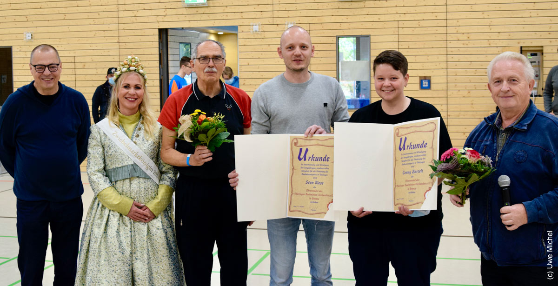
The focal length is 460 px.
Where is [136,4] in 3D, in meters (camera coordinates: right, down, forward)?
(-2.92, -2.84, 9.45)

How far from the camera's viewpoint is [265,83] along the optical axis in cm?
274

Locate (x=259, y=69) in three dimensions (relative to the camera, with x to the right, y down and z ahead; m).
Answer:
(-0.38, -1.45, 9.15)

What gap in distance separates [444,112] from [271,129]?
22.1ft

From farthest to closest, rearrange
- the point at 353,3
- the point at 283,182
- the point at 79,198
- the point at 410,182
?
the point at 353,3
the point at 79,198
the point at 283,182
the point at 410,182

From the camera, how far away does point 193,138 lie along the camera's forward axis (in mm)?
2381

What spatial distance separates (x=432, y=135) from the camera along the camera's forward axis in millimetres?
2023

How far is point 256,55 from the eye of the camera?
912 cm

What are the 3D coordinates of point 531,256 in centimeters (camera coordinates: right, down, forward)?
(106, 47, 193)

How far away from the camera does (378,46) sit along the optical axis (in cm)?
868

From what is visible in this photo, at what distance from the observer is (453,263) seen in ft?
13.7

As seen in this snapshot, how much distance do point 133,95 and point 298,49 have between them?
3.26ft

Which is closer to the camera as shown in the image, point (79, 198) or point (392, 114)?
point (392, 114)

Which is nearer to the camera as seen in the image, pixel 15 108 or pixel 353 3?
pixel 15 108

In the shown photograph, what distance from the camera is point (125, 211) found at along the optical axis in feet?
8.53

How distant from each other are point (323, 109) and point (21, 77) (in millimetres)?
9541

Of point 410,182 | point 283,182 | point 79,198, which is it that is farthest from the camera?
point 79,198

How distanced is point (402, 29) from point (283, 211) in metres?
6.95

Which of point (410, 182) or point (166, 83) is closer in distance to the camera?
point (410, 182)

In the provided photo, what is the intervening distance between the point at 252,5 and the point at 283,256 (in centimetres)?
725

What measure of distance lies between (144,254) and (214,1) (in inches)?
292

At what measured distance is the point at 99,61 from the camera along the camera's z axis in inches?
383

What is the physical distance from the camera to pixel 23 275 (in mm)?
2912
